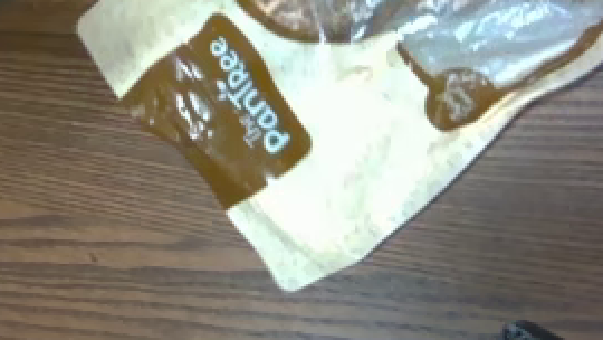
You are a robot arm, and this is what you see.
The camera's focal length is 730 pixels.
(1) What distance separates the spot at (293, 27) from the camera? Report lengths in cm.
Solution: Approximately 28.2 cm
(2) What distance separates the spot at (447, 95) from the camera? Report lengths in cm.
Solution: Approximately 27.5 cm
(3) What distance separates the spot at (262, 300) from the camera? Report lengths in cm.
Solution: Approximately 32.8 cm
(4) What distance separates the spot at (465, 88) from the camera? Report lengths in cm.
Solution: Approximately 27.5 cm
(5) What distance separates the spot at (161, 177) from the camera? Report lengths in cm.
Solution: Approximately 33.5 cm
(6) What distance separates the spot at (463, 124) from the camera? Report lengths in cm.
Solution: Approximately 27.7 cm
